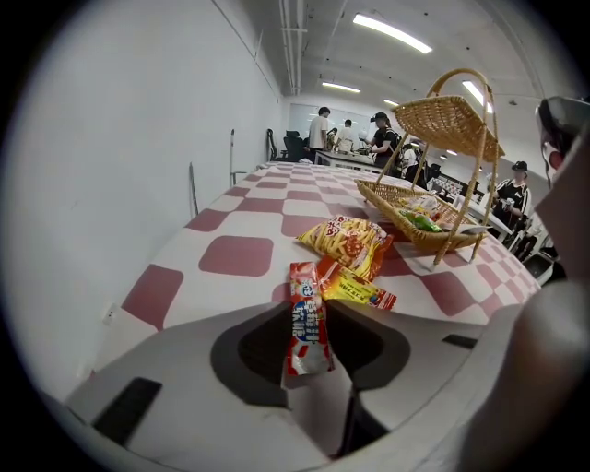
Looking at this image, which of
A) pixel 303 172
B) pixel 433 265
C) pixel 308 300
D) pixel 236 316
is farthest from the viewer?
pixel 303 172

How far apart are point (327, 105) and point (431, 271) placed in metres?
5.948

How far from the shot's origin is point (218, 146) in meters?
1.039

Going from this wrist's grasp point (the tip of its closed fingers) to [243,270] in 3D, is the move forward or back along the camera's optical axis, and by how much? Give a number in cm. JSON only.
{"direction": "forward", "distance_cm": 2.3}

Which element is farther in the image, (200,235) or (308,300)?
(200,235)

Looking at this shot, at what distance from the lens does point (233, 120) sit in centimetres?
118.9

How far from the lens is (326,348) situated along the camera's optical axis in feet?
0.284

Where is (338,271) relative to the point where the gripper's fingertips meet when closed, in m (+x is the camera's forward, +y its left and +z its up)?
(0.022, -0.025, 0.013)

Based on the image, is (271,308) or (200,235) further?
(200,235)

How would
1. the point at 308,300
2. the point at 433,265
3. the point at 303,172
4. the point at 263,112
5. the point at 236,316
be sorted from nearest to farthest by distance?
the point at 236,316 → the point at 308,300 → the point at 433,265 → the point at 303,172 → the point at 263,112

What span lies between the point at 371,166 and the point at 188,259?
1881mm

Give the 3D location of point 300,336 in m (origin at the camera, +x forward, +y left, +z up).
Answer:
(0.092, 0.004, -0.081)

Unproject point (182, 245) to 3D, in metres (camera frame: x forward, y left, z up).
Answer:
(0.147, 0.162, -0.019)

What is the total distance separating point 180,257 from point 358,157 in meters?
2.445

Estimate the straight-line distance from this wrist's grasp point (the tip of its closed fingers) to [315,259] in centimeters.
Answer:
5.2

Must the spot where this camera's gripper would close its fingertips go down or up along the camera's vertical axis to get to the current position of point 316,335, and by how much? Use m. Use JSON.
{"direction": "down", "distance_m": 0.027}

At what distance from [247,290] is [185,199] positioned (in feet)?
3.458

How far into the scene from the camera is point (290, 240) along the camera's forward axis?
18.4cm

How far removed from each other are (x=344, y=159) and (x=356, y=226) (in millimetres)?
1602

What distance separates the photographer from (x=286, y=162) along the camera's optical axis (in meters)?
0.767

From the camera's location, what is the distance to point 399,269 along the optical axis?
154mm

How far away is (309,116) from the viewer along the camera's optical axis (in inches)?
164.21

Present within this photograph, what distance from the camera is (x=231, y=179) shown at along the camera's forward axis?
93.5cm

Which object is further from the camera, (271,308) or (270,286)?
(270,286)

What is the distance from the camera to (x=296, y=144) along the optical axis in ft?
9.070

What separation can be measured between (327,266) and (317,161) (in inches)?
105.75

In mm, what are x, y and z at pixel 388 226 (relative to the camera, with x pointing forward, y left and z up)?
(248, -161, 9)
